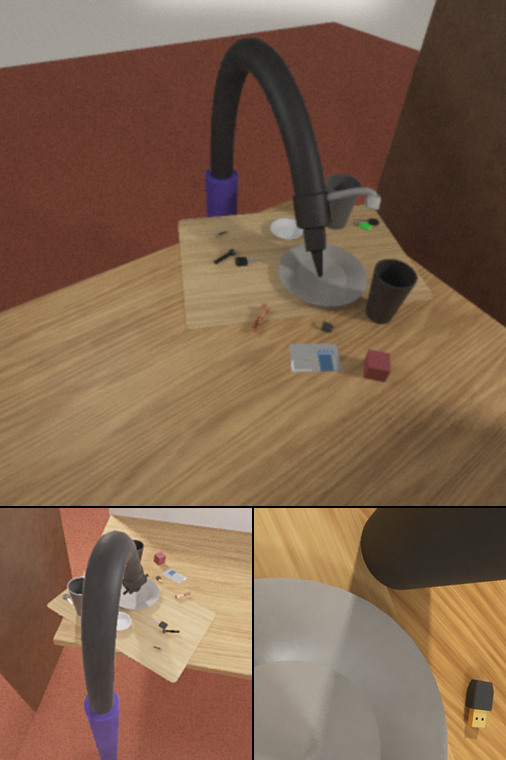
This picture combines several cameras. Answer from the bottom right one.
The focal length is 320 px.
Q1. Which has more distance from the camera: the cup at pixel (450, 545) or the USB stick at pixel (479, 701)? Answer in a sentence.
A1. As for the USB stick at pixel (479, 701) and the cup at pixel (450, 545), the farther away is the USB stick.

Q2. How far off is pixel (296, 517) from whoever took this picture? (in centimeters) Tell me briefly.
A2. Along the camera's viewing axis, pixel (296, 517) is 16.8 centimeters out.

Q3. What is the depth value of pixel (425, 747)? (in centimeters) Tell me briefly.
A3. The distance between the lens and pixel (425, 747) is 18.7 centimeters.

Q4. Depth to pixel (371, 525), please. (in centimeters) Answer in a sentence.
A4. Seen from the camera, pixel (371, 525) lies at a depth of 17.0 centimeters.

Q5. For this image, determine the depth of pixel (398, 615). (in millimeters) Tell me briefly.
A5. Pixel (398, 615) is at a depth of 198 millimeters.

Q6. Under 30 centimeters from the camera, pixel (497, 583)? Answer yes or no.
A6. yes

